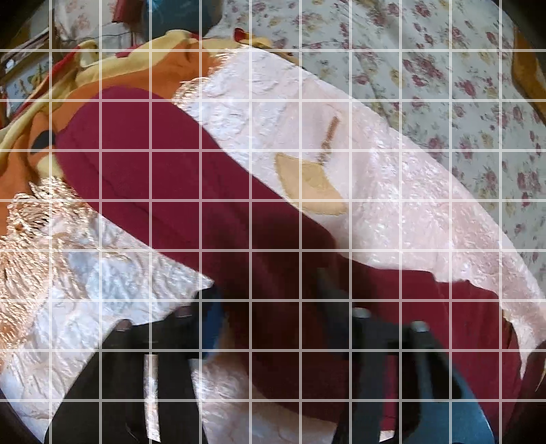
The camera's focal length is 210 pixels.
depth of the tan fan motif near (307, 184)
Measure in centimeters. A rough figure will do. 16
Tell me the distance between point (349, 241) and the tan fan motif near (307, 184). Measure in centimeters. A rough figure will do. 7
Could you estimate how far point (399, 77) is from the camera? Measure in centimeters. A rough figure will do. 20
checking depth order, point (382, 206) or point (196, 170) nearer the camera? point (196, 170)
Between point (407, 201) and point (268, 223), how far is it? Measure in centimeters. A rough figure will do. 18
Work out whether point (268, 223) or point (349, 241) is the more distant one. point (349, 241)
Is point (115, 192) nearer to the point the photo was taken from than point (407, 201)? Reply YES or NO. YES
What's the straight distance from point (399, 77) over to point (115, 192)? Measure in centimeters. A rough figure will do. 34
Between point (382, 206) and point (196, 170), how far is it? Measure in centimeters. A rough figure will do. 19
